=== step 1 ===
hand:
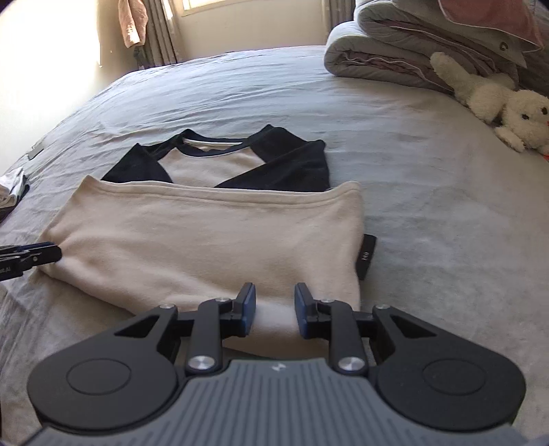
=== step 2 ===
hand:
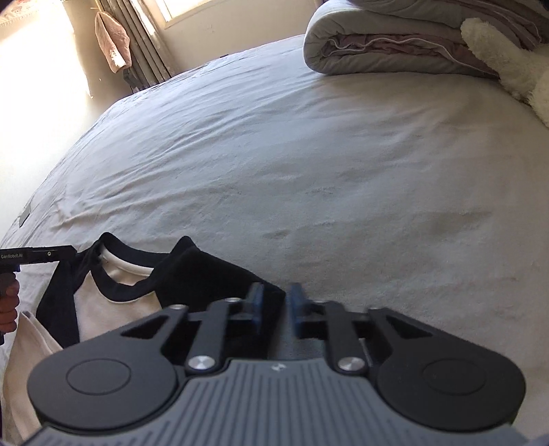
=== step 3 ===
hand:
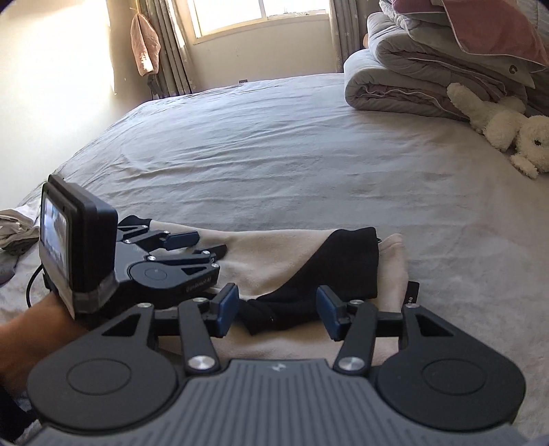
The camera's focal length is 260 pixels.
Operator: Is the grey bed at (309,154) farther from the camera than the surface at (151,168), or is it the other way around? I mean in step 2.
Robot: My answer is the surface at (151,168).
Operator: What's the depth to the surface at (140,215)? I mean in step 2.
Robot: 11.1 in.
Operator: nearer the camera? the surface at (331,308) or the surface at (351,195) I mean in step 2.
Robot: It's the surface at (331,308).
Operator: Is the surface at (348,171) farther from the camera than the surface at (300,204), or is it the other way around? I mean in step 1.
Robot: The surface at (348,171) is deeper.
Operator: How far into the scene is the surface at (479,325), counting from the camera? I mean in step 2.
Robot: The surface at (479,325) sits about 4.1 in away.
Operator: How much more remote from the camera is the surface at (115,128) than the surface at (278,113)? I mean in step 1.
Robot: Around 4.4 in deeper.
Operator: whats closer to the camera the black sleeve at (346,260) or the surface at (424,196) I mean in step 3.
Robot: Looks like the black sleeve at (346,260).
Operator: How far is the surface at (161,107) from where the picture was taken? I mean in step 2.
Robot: It's 26.8 in away.
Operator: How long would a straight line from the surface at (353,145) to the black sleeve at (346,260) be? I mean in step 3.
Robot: The distance is about 12.0 in.
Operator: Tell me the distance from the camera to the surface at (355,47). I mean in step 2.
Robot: The camera is 13.8 in from the surface at (355,47).
